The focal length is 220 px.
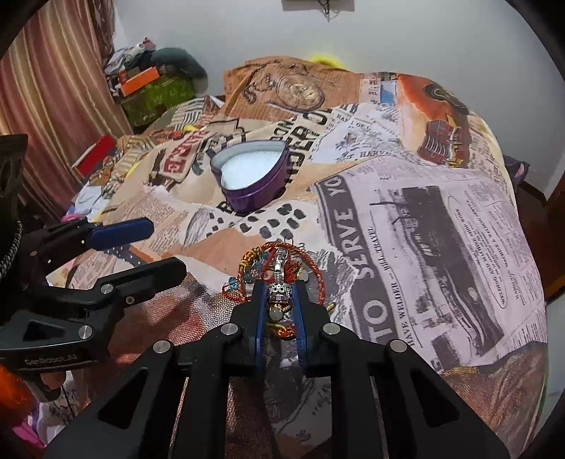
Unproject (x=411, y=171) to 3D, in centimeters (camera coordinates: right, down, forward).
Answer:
(15.0, -6.8, 20.0)

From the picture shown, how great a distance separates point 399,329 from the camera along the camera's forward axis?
106 millimetres

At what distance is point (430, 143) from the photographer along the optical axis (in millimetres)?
291

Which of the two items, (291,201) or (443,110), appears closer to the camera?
(291,201)

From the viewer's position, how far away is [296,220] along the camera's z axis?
0.555 feet

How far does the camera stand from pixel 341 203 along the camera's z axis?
173 mm

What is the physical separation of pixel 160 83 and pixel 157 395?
1.685 metres

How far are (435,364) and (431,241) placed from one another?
107mm

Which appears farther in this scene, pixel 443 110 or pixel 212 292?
pixel 443 110

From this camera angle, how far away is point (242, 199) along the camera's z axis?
226 millimetres

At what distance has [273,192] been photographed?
23.9 centimetres

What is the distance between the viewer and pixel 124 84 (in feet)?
3.015

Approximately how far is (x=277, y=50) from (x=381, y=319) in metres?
1.487

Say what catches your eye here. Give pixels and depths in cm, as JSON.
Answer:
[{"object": "bedsheet", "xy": [441, 226], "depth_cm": 16.2}]

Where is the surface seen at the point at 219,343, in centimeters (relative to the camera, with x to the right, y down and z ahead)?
(-2.0, 3.8, 6.8)

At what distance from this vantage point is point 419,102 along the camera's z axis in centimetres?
40.2

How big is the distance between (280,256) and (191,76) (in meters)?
1.772

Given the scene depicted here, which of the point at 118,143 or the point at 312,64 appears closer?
the point at 312,64
